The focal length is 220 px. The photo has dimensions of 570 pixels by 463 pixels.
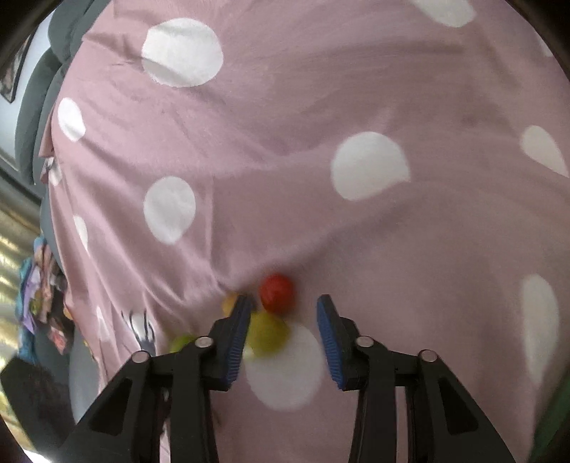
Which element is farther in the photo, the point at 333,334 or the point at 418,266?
the point at 418,266

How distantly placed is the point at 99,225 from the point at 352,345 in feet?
0.988

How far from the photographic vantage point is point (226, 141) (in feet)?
0.550

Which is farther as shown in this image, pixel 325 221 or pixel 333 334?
pixel 325 221

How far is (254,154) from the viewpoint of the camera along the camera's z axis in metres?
0.179

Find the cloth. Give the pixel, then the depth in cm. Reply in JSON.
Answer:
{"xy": [321, 107], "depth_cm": 13.9}

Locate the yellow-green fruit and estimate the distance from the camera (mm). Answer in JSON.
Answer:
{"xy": [268, 333], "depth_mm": 136}

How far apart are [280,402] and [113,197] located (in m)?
0.275

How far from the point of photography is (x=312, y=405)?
12.1cm

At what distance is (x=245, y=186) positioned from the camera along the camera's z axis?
193 millimetres

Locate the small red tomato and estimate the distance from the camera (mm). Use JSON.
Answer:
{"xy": [277, 293], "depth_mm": 154}

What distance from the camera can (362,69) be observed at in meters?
0.109

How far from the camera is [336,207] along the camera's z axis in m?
0.160

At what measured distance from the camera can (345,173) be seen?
0.172 meters

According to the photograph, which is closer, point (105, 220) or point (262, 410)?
point (262, 410)

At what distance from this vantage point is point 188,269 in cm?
19.1

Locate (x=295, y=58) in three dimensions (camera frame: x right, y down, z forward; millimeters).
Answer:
(7, -124, 108)

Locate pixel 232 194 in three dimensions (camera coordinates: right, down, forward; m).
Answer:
(-0.047, -0.045, 0.193)

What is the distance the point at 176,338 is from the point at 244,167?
181mm

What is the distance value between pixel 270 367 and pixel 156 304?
0.137 metres
